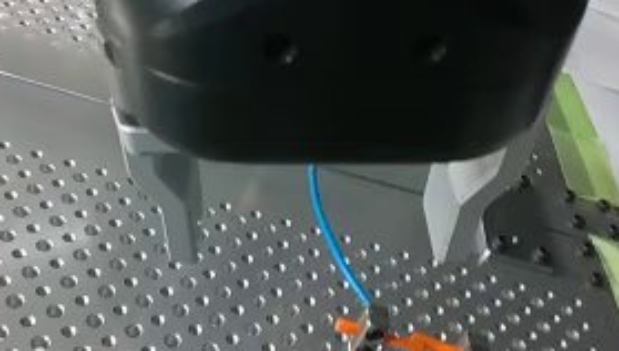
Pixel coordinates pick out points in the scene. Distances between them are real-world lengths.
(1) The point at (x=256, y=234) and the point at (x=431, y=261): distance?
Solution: 11.8 centimetres
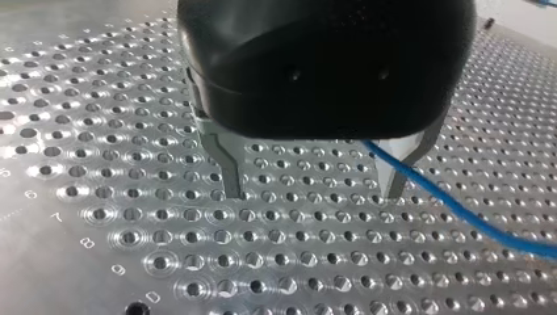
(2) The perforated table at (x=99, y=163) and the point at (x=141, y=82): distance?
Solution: 8.7 centimetres
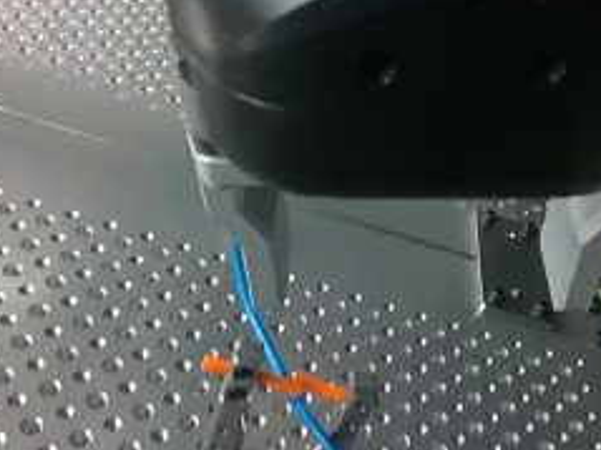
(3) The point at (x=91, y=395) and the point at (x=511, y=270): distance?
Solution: 27.4 centimetres
